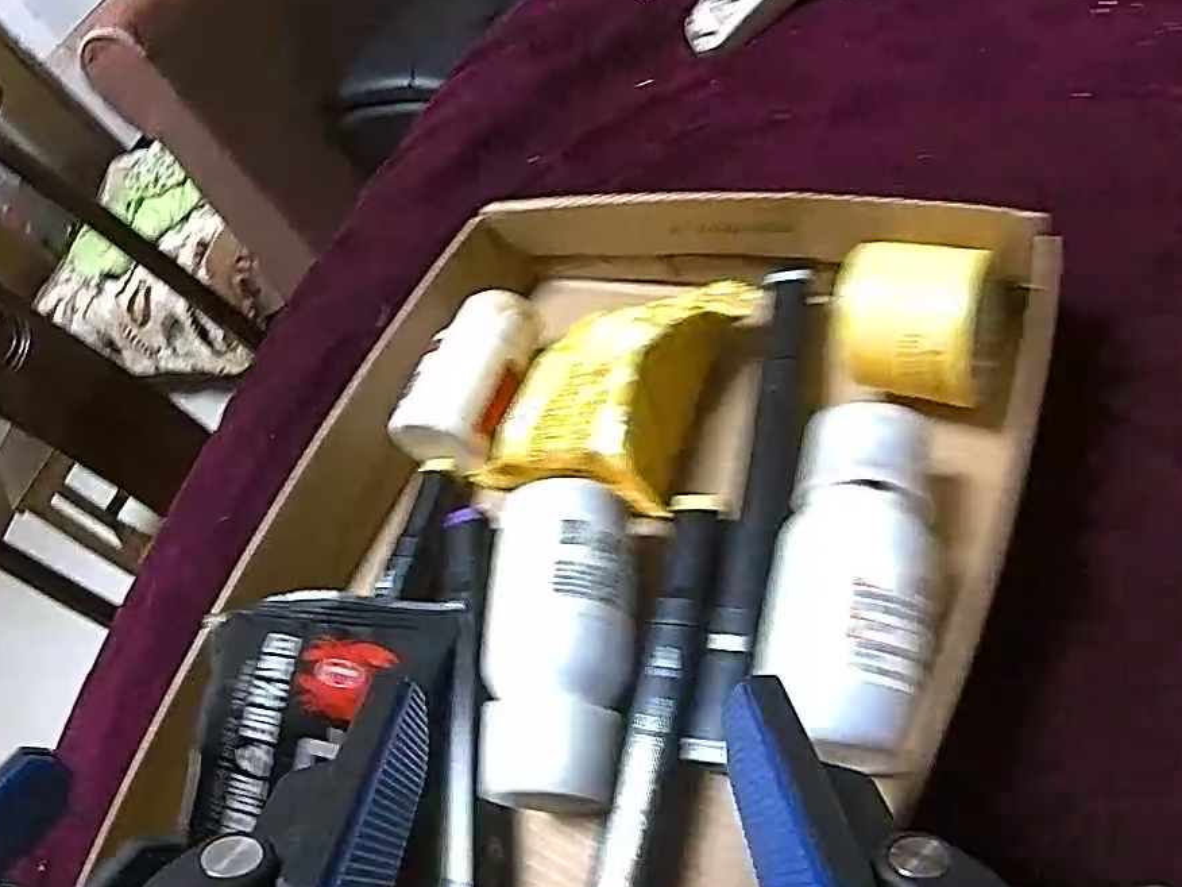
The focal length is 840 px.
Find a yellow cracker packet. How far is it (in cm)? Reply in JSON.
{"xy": [609, 400], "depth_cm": 21.5}
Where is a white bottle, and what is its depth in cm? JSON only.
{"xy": [849, 613], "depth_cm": 15.5}
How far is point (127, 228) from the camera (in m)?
0.77
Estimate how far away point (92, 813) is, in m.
0.27
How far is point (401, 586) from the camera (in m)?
0.24
